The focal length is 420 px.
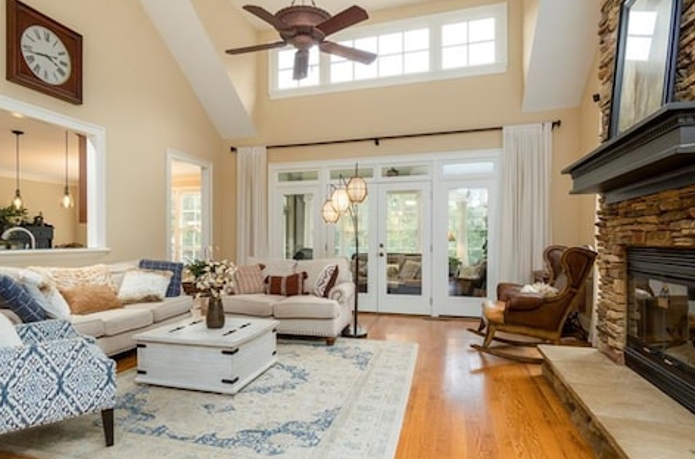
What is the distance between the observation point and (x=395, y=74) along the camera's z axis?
6.49m

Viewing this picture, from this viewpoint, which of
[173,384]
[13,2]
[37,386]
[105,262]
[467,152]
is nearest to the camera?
[37,386]

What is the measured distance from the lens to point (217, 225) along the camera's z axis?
6.96 metres

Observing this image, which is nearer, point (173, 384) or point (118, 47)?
point (173, 384)

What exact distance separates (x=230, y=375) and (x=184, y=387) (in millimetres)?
389

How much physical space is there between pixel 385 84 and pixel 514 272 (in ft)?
10.8

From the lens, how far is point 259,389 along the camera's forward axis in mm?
3051

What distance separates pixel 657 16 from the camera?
2.70 meters

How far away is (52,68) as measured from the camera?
402 centimetres

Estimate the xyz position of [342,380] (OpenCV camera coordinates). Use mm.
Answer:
(-50, 1203, 3309)

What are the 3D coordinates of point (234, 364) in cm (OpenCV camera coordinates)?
(-82, 98, 296)

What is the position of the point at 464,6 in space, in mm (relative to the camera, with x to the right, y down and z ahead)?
(1608, -3107, 6193)

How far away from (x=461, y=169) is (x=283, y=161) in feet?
9.14

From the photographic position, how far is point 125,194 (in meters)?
5.00

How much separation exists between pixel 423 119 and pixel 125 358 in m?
4.94

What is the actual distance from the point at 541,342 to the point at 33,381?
4.56 metres

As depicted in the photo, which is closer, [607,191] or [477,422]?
[477,422]

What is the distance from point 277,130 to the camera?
6920 mm

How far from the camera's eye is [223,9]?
5.96m

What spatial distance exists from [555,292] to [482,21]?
4069 millimetres

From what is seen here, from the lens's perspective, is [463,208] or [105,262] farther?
[463,208]

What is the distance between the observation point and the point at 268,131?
22.8 ft

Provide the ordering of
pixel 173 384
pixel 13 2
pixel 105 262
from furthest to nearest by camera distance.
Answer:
pixel 105 262, pixel 13 2, pixel 173 384
